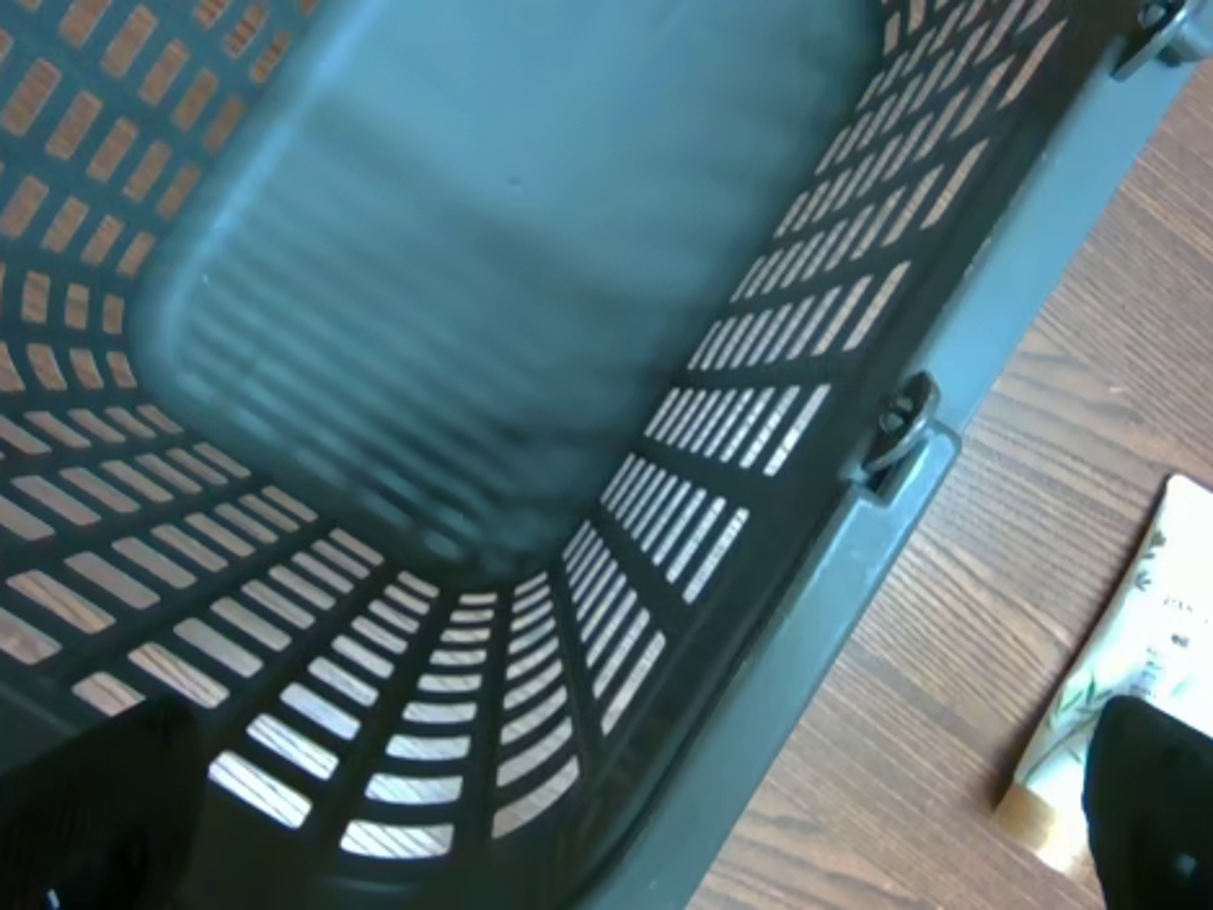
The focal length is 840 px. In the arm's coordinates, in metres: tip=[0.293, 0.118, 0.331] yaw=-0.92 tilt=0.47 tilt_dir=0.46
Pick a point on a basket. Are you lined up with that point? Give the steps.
Basket: at (412, 327)
Spot straight below the gripper: (567, 516)
Offset right in the picture ≈ -0.078 m
Offset up in the picture ≈ 0.093 m
Picture right, in the arm's axes = (cos(yaw), sin(yaw)) = (cos(-0.92), sin(-0.92)) = (0.606, -0.796)
Picture up, in the arm's axes = (-sin(yaw), cos(yaw)) = (0.796, 0.606)
Move = offset right * picture right + offset up * picture up = -0.078 * (0.606, -0.796) + 0.093 * (0.796, 0.606) = (0.027, 0.118) m
Target = tip + move = (0.293, 0.118) + (0.027, 0.118) = (0.320, 0.236) m
Distance to move = sqrt(0.027^2 + 0.118^2) = 0.121 m
Lined up (within 0.02 m)? 0.121 >= 0.02, so no
